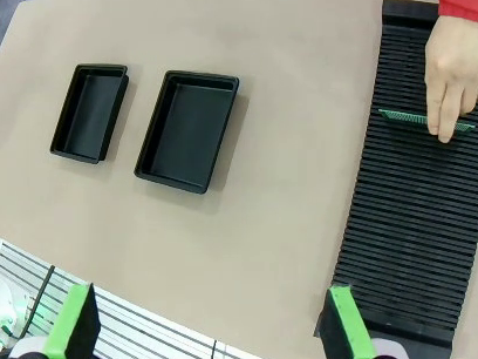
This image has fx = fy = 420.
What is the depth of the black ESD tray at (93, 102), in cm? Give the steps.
Physical span ≈ 19.2 cm
Edges: (75, 159), (104, 64)
Span in the image = √((104 − 75)² + (159 − 64)²) = 99 px
Depth = focal length × physical span / span in the image = 420 × 19.2 / 99 = 81.5 cm
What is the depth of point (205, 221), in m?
0.647
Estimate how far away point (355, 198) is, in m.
0.531
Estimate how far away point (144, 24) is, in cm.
78.9
